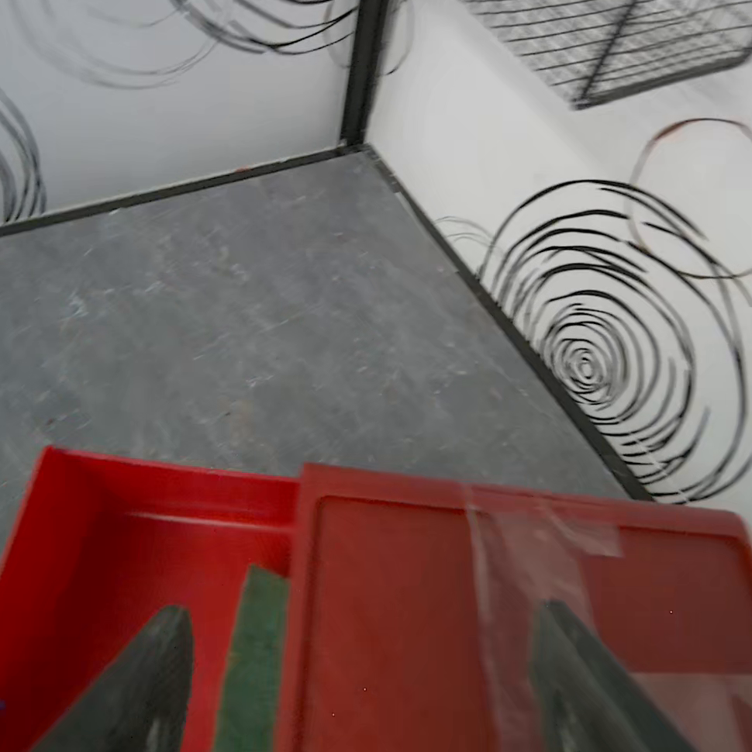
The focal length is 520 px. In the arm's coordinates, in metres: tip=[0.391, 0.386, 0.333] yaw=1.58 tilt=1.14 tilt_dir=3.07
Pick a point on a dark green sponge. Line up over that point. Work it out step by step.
Dark green sponge: pixel (260, 664)
Going straight down, the gripper lands at: (314, 689)
Gap right in the picture ≈ -0.019 m
Gap up in the picture ≈ 0.012 m
Picture right, in the arm's axes = (cos(yaw), sin(yaw)) = (cos(1.58), sin(1.58)) = (-0.009, 1.000)
Picture up, in the arm's axes = (-sin(yaw), cos(yaw)) = (-1.000, -0.009)
Move = gap right * picture right + gap up * picture up = -0.019 * (-0.009, 1.000) + 0.012 * (-1.000, -0.009) = (-0.012, -0.019) m
New position = tip + move = (0.391, 0.386) + (-0.012, -0.019) = (0.379, 0.367) m
Distance to move = sqrt((-0.012)^2 + (-0.019)^2) = 0.022 m
Lined up before moving (within 0.02 m)? 0.022 >= 0.02, so no
